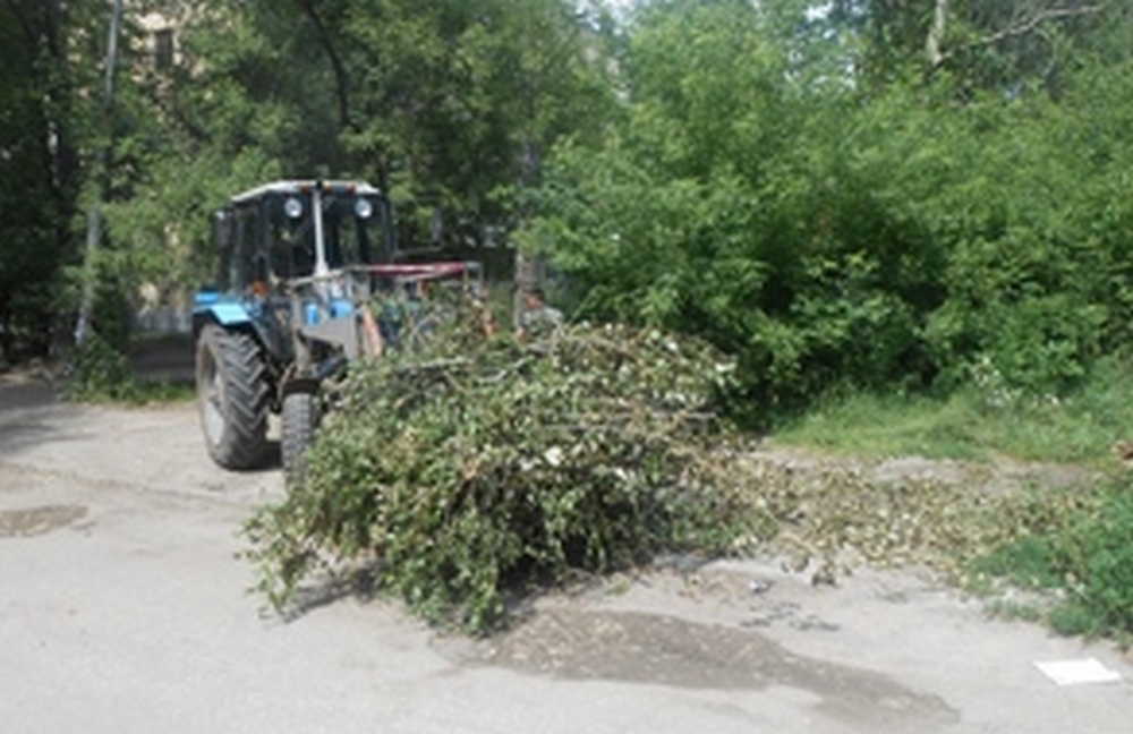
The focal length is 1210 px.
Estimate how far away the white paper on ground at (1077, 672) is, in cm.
519.5
